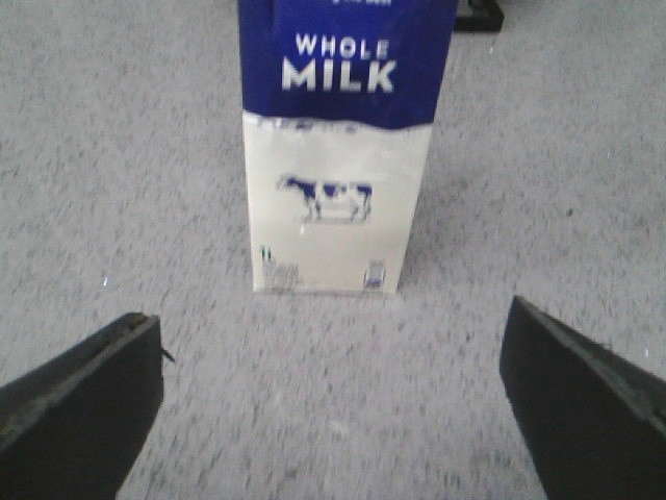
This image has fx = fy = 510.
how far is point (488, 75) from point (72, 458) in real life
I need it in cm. 42.1cm
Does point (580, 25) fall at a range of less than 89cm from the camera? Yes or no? yes
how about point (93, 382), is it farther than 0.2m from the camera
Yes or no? no
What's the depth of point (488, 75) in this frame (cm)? 42.6cm
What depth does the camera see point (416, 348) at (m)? 0.246m
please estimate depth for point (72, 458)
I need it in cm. 7.1cm
